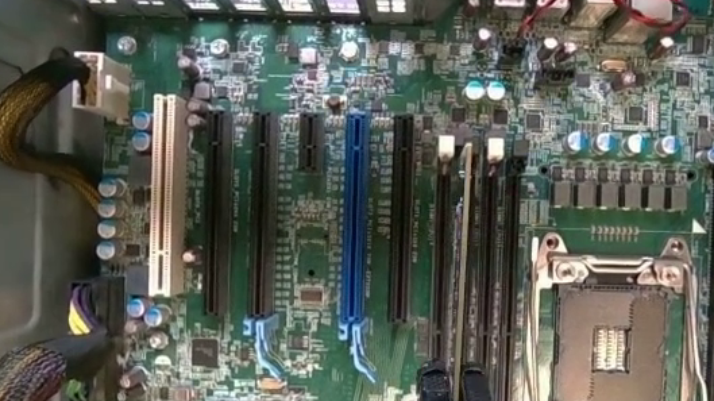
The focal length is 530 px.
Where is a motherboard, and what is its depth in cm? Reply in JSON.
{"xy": [301, 255], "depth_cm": 23.8}
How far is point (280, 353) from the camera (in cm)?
23.8
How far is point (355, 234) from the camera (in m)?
0.23
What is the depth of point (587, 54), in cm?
23.7
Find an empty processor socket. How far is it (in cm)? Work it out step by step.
Position in the image: (610, 344)
Edge pixels: (558, 346), (663, 352)
Span in pixels = √((663 - 558)² + (352 - 346)²) = 105 px
Actual span ≈ 4.7 cm
Distance = focal length × actual span / span in pixels = 530 × 4.7 / 105 = 23.7 cm
